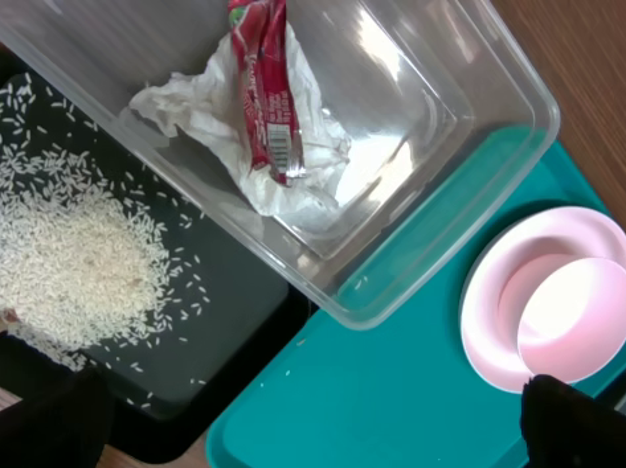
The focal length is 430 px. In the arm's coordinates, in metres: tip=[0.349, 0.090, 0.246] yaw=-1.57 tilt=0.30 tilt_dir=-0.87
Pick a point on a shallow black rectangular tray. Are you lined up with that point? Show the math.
Shallow black rectangular tray: at (225, 317)
Spot straight below the gripper: (245, 206)
Offset right in the picture: about -0.018 m
Offset up in the picture: about -0.097 m
Picture right, in the arm's axes = (cos(yaw), sin(yaw)) = (cos(-1.57), sin(-1.57)) = (0.001, -1.000)
Picture up, in the arm's axes = (-sin(yaw), cos(yaw)) = (1.000, 0.001)
Move = offset right * picture right + offset up * picture up = -0.018 * (0.001, -1.000) + (-0.097) * (1.000, 0.001) = (-0.097, 0.018) m
Target = tip + move = (0.349, 0.090) + (-0.097, 0.018) = (0.252, 0.108) m
Length of the move = sqrt((-0.097)^2 + 0.018^2) = 0.099 m
Lined up (within 0.02 m)? 0.099 >= 0.02, so no
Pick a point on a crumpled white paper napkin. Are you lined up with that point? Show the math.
Crumpled white paper napkin: at (192, 107)
Spot straight below the gripper: (245, 206)
Offset right in the picture: about -0.031 m
Offset up in the picture: about 0.067 m
Picture right, in the arm's axes = (cos(yaw), sin(yaw)) = (cos(-1.57), sin(-1.57)) = (0.001, -1.000)
Picture up, in the arm's axes = (-sin(yaw), cos(yaw)) = (1.000, 0.001)
Move = offset right * picture right + offset up * picture up = -0.031 * (0.001, -1.000) + 0.067 * (1.000, 0.001) = (0.067, 0.031) m
Target = tip + move = (0.349, 0.090) + (0.067, 0.031) = (0.416, 0.121) m
Length of the move = sqrt(0.067^2 + 0.031^2) = 0.074 m
Lined up (within 0.02 m)? 0.074 >= 0.02, so no
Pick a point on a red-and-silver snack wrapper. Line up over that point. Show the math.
Red-and-silver snack wrapper: at (262, 79)
Spot straight below the gripper: (245, 206)
Offset right in the picture: about 0.012 m
Offset up in the picture: about 0.085 m
Picture right, in the arm's axes = (cos(yaw), sin(yaw)) = (cos(-1.57), sin(-1.57)) = (0.001, -1.000)
Picture up, in the arm's axes = (-sin(yaw), cos(yaw)) = (1.000, 0.001)
Move = offset right * picture right + offset up * picture up = 0.012 * (0.001, -1.000) + 0.085 * (1.000, 0.001) = (0.085, -0.012) m
Target = tip + move = (0.349, 0.090) + (0.085, -0.012) = (0.434, 0.078) m
Length of the move = sqrt(0.085^2 + (-0.012)^2) = 0.086 m
Lined up to begin with (within 0.02 m)? 0.086 >= 0.02, so no
